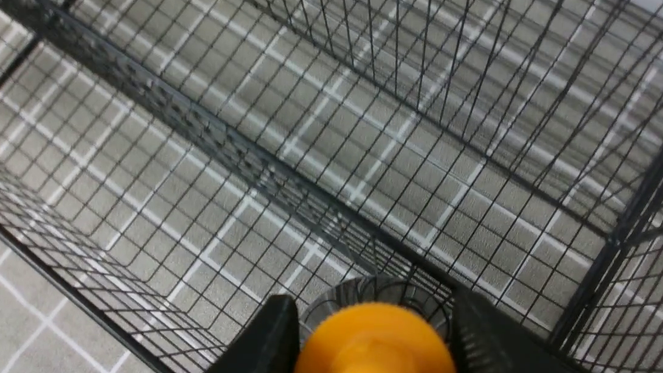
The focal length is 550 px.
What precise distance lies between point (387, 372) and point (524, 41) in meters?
0.294

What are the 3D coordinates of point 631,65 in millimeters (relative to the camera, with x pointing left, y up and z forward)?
(-174, 70, 315)

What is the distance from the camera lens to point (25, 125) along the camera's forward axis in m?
0.362

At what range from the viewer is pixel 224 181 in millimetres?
330

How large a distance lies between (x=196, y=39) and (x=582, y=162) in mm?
246

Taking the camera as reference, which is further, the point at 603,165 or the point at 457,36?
the point at 457,36

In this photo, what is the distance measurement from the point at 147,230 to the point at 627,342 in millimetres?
271

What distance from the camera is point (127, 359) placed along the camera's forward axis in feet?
1.020

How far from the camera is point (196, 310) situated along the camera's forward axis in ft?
1.028

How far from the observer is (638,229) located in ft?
0.960

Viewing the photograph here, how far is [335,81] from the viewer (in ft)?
1.109

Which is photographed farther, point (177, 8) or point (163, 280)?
point (177, 8)

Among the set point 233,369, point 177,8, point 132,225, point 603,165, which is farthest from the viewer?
point 177,8

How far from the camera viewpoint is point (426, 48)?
336mm

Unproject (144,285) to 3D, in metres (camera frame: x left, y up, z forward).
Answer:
(0.107, -0.057, 0.321)

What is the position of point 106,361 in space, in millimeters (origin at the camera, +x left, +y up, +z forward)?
(124, -97, 312)

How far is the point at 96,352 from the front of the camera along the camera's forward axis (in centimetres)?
31.4

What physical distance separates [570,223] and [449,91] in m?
0.102

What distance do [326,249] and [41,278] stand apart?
168 mm

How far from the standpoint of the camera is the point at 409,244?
12.08 inches

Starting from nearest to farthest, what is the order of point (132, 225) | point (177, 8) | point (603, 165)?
1. point (603, 165)
2. point (132, 225)
3. point (177, 8)

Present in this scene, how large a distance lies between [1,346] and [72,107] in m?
0.148
